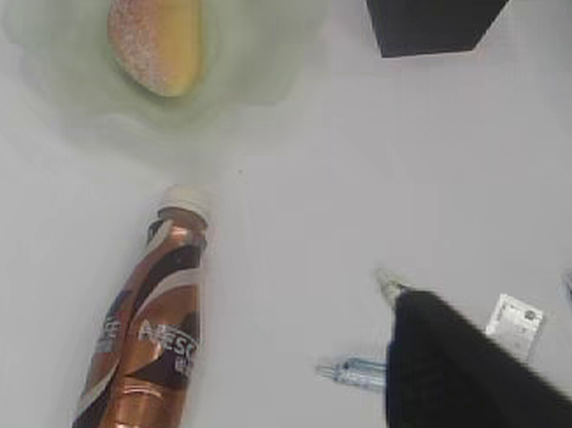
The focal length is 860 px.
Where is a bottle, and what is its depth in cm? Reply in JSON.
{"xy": [134, 397], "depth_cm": 46.2}
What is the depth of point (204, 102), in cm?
60.6
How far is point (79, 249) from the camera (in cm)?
56.0
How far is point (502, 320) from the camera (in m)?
0.554
